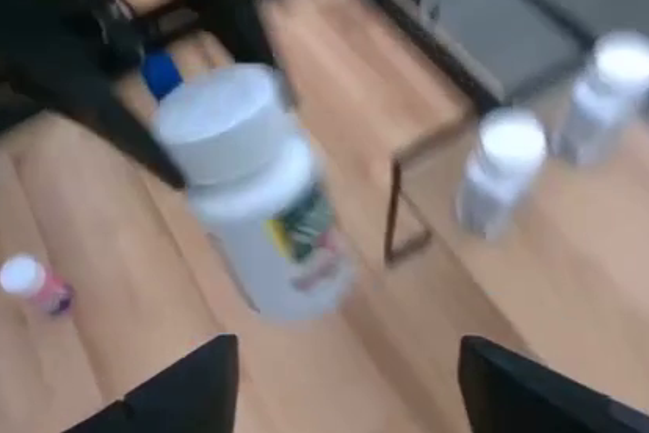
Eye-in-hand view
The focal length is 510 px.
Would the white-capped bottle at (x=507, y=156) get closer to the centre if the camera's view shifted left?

No

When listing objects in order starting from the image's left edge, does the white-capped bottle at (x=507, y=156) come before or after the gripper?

After

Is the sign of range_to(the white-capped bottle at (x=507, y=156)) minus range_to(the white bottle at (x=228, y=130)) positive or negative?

Positive

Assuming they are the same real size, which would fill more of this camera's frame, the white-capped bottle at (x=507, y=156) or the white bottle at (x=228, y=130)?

The white bottle

